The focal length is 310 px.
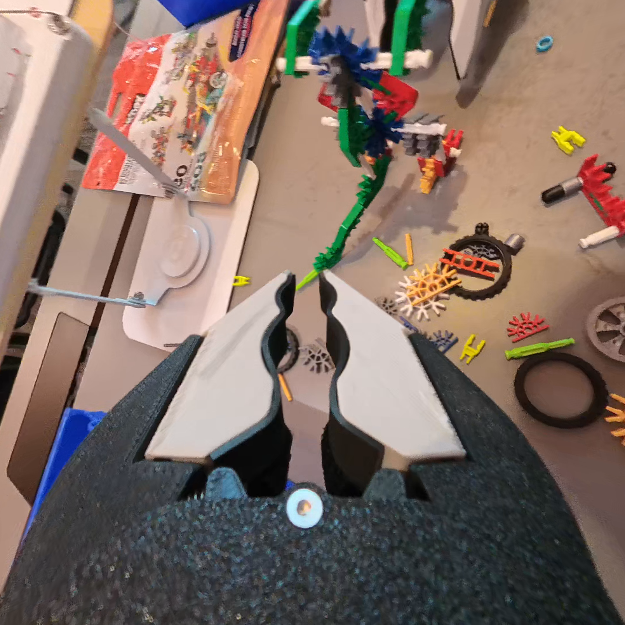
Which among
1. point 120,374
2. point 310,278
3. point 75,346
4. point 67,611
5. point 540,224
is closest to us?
point 67,611

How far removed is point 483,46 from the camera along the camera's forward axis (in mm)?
248

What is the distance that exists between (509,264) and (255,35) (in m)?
0.362

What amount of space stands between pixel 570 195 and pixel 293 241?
212mm

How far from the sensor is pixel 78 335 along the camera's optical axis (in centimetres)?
44.4

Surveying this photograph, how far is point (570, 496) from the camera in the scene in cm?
18.5

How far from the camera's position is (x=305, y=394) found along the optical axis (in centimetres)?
27.1

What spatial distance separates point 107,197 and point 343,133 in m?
0.447

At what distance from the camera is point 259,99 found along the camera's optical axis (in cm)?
34.0

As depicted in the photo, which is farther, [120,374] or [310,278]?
[120,374]

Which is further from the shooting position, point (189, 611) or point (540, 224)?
point (540, 224)

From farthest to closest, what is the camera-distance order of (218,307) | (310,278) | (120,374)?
(120,374) → (218,307) → (310,278)

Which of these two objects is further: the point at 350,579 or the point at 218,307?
the point at 218,307

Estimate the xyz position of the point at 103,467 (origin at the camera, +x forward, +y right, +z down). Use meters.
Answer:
(0.061, -0.041, 0.030)

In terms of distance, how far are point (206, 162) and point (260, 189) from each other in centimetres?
8.3

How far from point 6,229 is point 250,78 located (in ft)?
0.904

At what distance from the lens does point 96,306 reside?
437 mm

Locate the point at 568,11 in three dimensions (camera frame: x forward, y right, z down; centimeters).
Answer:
(22.3, 18.4, -21.7)

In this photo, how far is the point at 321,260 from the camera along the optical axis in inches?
10.26

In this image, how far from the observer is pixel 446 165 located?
0.239m

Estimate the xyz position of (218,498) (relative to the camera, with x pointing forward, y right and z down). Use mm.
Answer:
(56, -17, 33)

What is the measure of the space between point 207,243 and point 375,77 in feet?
0.800

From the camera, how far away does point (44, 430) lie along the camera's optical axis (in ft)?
1.455
